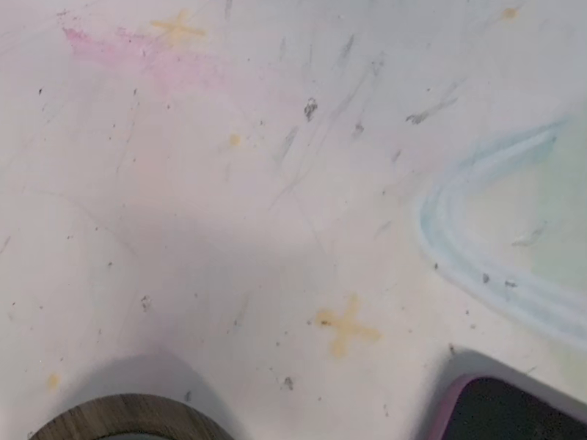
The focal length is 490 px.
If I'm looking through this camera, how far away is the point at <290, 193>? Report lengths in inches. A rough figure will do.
8 inches
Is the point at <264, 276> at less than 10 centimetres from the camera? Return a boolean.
False
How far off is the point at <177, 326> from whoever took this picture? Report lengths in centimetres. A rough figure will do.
18 centimetres
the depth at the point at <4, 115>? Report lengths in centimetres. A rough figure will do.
20 centimetres
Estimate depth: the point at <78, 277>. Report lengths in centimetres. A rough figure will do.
18 centimetres
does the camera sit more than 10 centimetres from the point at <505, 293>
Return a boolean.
True
